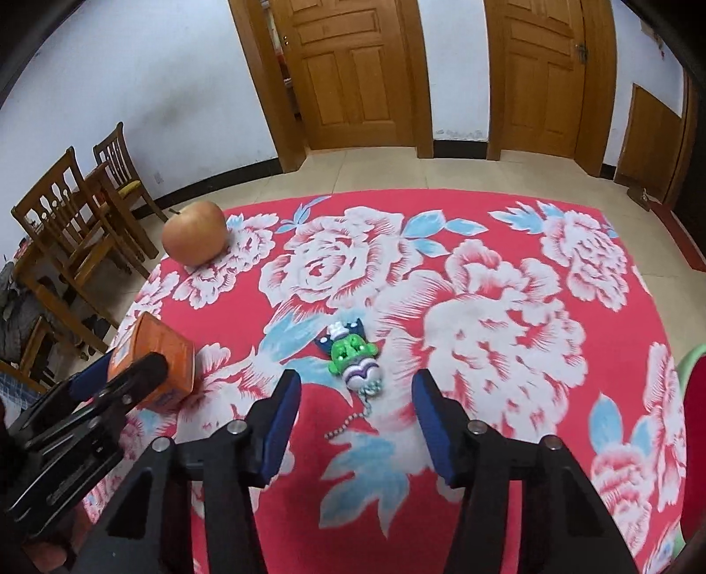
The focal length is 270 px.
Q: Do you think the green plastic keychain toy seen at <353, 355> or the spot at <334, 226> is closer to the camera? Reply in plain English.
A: That's the green plastic keychain toy seen at <353, 355>.
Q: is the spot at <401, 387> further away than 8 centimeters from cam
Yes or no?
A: yes
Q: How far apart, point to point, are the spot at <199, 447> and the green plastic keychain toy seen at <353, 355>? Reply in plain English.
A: I get 9 centimeters.
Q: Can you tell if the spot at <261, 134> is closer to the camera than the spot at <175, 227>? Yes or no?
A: no
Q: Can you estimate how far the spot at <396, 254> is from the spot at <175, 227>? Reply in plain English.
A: Best guess: 21 centimeters.
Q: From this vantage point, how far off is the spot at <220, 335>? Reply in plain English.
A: Its depth is about 19 centimeters.
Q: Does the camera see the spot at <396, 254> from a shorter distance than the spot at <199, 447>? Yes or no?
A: no
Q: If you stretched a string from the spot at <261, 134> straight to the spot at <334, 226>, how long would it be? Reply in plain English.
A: Close to 165 centimeters.
